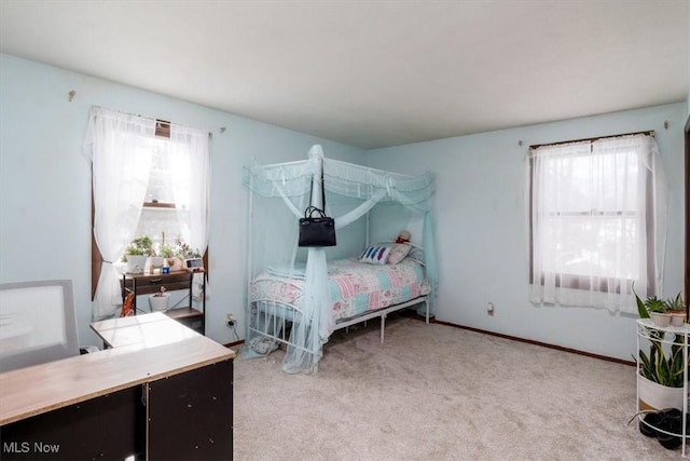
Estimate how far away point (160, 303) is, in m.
3.15
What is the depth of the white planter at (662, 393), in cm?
242.0
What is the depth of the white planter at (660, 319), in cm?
238.5
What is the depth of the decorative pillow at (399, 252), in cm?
474.2
